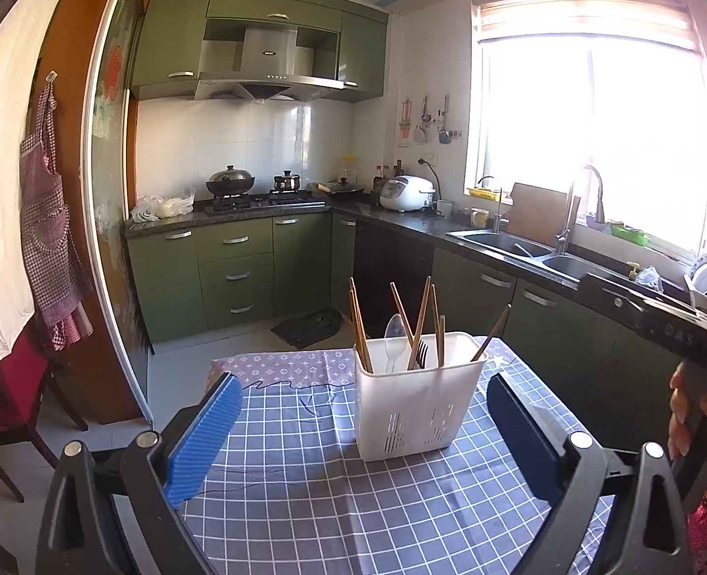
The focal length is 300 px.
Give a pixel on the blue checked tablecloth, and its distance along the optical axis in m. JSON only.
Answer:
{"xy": [317, 513], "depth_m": 0.276}

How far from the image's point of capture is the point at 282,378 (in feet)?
1.65

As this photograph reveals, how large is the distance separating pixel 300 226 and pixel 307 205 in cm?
14.3

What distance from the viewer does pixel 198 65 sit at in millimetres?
1249

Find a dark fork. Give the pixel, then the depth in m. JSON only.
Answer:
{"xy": [421, 354], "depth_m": 0.333}

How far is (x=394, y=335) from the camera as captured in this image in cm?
34.4

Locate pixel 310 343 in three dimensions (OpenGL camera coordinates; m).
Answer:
(-0.270, -0.346, -1.860)

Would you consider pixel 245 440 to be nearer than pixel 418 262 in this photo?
Yes

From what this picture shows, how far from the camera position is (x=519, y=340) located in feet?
3.08

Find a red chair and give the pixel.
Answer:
(7, 404)

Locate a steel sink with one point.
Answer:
(523,251)

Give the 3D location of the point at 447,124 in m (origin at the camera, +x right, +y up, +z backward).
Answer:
(0.585, 1.037, -1.658)

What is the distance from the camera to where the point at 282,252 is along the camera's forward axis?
1.85 m

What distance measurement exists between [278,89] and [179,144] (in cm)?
77.1

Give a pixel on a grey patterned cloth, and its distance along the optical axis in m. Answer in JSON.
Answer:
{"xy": [287, 367], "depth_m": 0.534}

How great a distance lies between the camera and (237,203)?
1.81 metres

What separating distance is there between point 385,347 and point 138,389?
4.174 ft

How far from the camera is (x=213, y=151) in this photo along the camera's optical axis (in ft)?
6.03

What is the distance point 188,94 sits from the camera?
60.28 inches

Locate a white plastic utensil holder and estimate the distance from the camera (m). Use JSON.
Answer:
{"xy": [412, 404], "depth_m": 0.308}

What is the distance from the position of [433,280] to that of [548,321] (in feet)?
1.78

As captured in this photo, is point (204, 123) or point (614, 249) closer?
point (614, 249)

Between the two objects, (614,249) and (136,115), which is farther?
(136,115)
